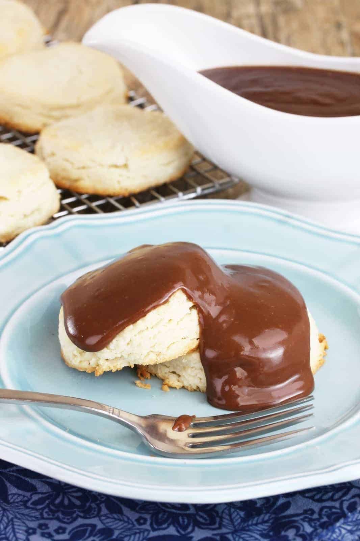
Q: How long do you think the biscuit at (196, 372) is?
A: About 6.8 centimetres.
Q: Need the fork tine at (247, 443)'s length.
A: 4.4 centimetres, roughly.
